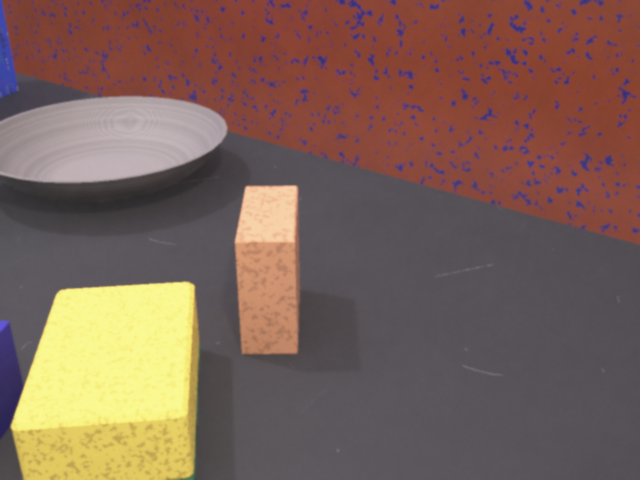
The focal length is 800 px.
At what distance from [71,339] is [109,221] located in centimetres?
20.9

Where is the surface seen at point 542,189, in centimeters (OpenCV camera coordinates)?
(19.2, -4.4, 69.5)

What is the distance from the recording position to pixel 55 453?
31.3cm

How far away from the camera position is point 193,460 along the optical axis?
13.03 inches

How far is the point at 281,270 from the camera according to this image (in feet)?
1.282

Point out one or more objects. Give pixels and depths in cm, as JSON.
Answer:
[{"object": "bowl", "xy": [106, 147], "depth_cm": 66.4}]

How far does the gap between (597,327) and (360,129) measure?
406mm

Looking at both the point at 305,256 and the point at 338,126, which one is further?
the point at 338,126

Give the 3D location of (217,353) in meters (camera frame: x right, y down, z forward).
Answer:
(-0.053, 0.059, 0.415)

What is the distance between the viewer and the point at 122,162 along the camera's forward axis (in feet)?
2.099

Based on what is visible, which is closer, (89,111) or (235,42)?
(89,111)

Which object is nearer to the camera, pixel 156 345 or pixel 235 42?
pixel 156 345

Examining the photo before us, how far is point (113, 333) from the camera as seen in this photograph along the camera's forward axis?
0.360m

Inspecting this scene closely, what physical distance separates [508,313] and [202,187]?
0.860 feet

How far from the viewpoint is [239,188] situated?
23.74 inches

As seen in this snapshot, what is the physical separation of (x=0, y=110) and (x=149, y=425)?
0.555 metres

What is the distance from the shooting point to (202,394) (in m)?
0.386

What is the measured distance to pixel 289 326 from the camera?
1.331ft
